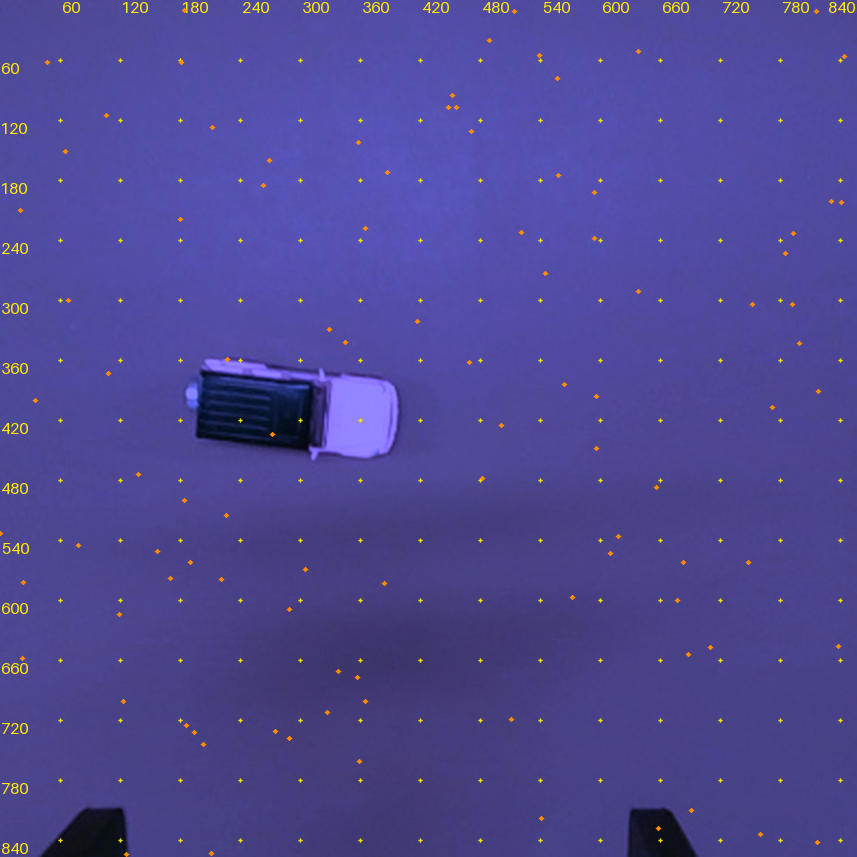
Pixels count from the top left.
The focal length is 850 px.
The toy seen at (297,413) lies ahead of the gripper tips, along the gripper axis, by 370 millimeters.
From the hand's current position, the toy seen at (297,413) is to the left.
